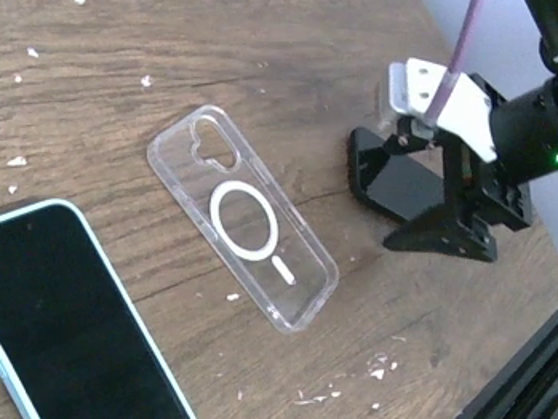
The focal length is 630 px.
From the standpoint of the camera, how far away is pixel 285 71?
52.0 centimetres

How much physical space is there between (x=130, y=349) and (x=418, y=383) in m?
0.25

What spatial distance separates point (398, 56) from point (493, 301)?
0.26 m

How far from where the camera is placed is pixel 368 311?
464 mm

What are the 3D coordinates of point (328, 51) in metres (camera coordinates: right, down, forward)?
(0.042, -0.139, 0.577)

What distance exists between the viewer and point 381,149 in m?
0.54

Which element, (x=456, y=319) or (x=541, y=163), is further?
(x=456, y=319)

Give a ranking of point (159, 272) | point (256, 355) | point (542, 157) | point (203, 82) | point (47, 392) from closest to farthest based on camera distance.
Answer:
1. point (47, 392)
2. point (159, 272)
3. point (256, 355)
4. point (542, 157)
5. point (203, 82)

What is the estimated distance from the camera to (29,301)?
0.28 m

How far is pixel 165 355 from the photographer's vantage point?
331mm

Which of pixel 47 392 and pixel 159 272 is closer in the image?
pixel 47 392

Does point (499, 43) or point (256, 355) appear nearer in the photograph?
point (256, 355)

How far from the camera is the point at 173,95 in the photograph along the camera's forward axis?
421 millimetres

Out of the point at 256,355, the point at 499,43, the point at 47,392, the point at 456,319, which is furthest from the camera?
the point at 499,43

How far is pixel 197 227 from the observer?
0.39 meters

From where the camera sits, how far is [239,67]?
0.48 metres

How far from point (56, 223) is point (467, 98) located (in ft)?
0.91

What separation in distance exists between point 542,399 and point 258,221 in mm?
327

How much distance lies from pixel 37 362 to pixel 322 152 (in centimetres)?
29.8

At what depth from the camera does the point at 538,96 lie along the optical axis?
0.42 metres

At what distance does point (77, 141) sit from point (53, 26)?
8.0 centimetres

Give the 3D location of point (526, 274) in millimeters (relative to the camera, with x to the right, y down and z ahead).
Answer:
(248, 67, 657)

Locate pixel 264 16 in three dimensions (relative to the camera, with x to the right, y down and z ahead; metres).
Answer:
(-0.013, -0.159, 0.534)
